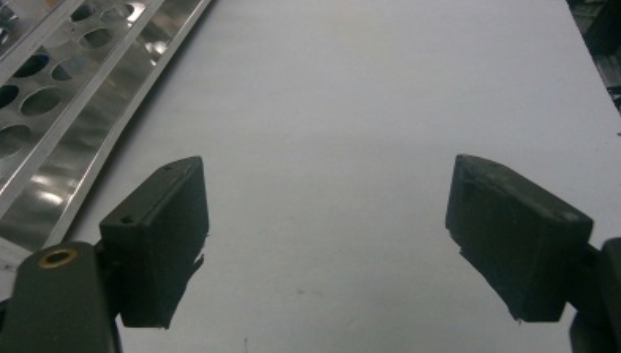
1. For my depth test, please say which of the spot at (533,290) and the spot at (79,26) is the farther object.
spot at (79,26)
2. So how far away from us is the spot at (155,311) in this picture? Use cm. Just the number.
6.9
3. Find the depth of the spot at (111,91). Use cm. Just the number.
18.0
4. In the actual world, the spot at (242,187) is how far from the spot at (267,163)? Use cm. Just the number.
1.8
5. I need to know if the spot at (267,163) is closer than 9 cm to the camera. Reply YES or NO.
NO.
